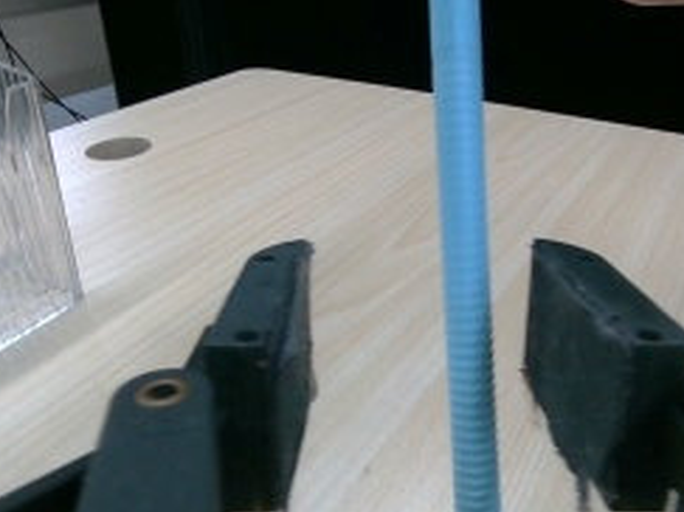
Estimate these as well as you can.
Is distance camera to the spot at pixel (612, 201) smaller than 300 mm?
no

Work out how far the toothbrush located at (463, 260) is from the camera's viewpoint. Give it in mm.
Estimated at 90 mm.

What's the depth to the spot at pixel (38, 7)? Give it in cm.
Estimated at 152.8 cm.

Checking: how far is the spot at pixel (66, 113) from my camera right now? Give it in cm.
About 166.2 cm from the camera.

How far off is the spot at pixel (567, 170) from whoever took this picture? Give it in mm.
Estimated at 421 mm.

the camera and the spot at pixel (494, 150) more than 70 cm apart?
no

